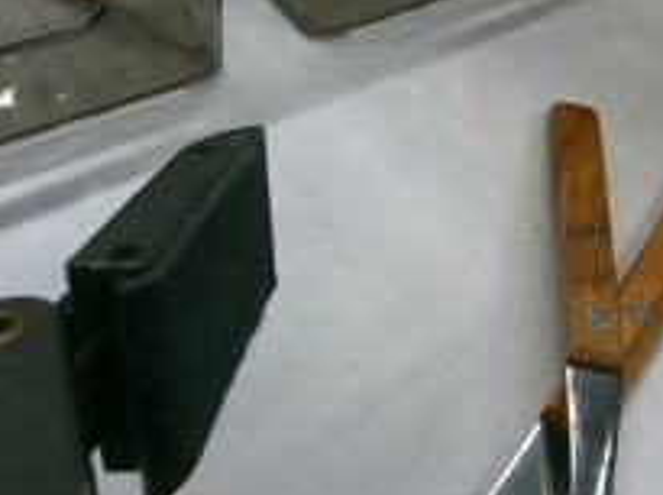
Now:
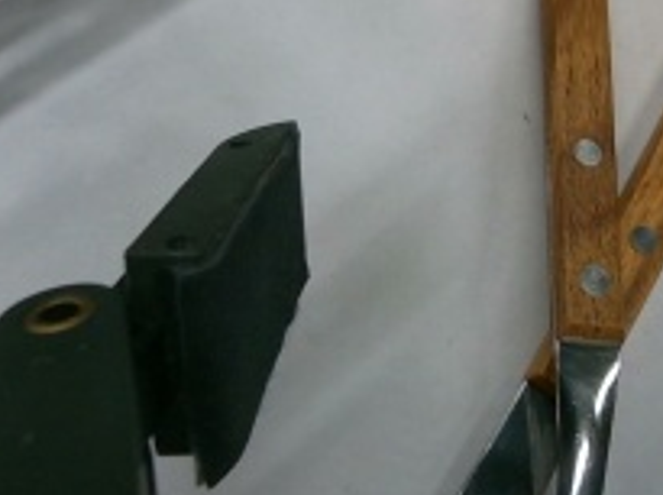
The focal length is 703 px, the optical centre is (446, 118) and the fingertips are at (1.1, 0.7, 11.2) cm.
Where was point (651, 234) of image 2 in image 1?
[646, 309]
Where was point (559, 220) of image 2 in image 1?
[567, 278]
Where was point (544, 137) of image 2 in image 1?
[554, 237]
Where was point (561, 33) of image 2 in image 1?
[566, 160]
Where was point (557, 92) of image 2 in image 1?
[563, 197]
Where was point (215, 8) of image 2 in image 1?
[299, 129]
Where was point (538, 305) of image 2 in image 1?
[551, 362]
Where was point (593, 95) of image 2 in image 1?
[592, 200]
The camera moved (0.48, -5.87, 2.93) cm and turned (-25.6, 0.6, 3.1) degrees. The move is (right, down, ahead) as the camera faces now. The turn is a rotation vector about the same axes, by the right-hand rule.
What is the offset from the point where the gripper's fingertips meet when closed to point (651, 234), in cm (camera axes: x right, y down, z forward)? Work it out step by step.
Same point in image 1: (646, 309)
Lens distortion: small
With the camera's turn undone = (646, 309) rotated by (25.6, -0.6, -3.1) degrees = (636, -22)
Parallax in y = -22 − 234 = -256 px
Pixels from centre = -22 − 118 = -140 px
Depth = (focal length × move down − pixels from centre × move ahead) / parallax = (703 × (-5.87) − (-140) × 2.93) / (-256) = (-4126.61 − (-410.2)) / (-256) = -3716.41 / (-256) = 14.5 cm
Right of the camera = (x − centre x) × depth / focal length = (651 − 446) × 14.5 / 703 = 4.2 cm
Down from the camera = (y − centre y) × depth / focal length = (234 − 118) × 14.5 / 703 = 2.4 cm
From the fingertips = (right, down, depth) − fingertips = (4.2, 2.4, 14.5) − (1.1, 0.7, 11.2) = (3.1, 1.7, 3.3) cm
Between the fingers? no
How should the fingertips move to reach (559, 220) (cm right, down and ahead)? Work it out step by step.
Same point in image 1: (567, 278)
Lens distortion: small
With the camera's turn undone = (567, 278) rotated by (25.6, -0.6, -3.1) degrees = (559, -48)
Parallax in y = -48 − 220 = -268 px
Pixels from centre = -48 − 118 = -166 px
Depth = (focal length × move down − pixels from centre × move ahead) / parallax = (703 × (-5.87) − (-166) × 2.93) / (-268) = (-4126.61 − (-486.38)) / (-268) = -3640.23 / (-268) = 13.6 cm
Right of the camera = (x − centre x) × depth / focal length = (559 − 446) × 13.6 / 703 = 2.2 cm
Down from the camera = (y − centre y) × depth / focal length = (220 − 118) × 13.6 / 703 = 2.0 cm
From the fingertips = (right, down, depth) − fingertips = (2.2, 2.0, 13.6) − (1.1, 0.7, 11.2) = (1.1, 1.3, 2.4) cm
Between the fingers? no
